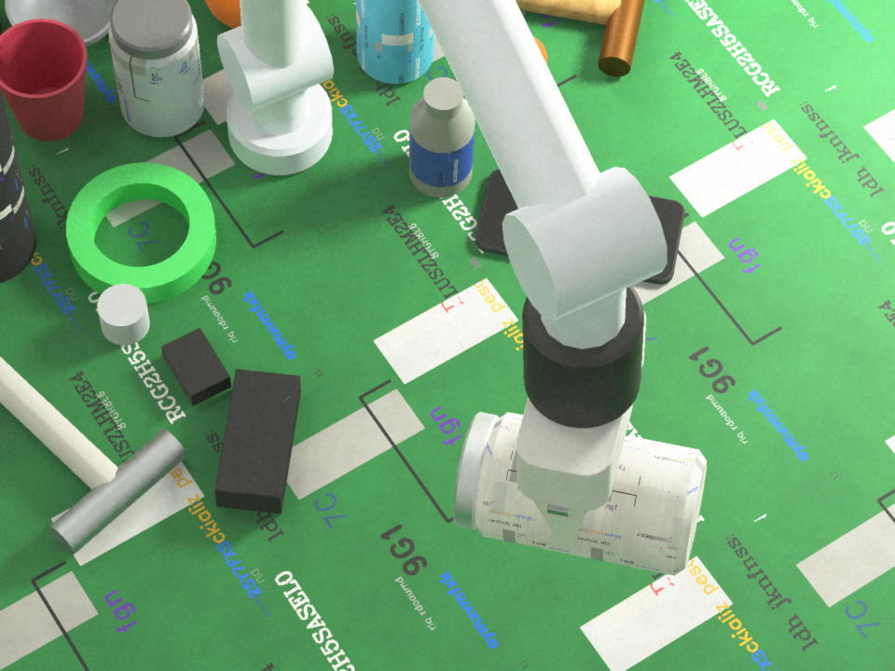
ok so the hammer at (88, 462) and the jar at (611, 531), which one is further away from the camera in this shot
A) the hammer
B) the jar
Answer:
A) the hammer
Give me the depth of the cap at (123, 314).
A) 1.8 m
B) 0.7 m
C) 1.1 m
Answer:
A) 1.8 m
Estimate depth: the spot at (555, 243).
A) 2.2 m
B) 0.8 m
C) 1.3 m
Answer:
C) 1.3 m
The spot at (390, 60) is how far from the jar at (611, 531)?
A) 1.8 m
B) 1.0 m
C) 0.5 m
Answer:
C) 0.5 m
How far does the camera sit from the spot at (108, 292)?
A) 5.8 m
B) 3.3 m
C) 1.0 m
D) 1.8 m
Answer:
D) 1.8 m
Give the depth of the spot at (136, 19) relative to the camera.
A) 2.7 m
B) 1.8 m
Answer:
B) 1.8 m
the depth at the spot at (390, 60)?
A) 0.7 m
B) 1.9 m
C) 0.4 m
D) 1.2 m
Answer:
B) 1.9 m
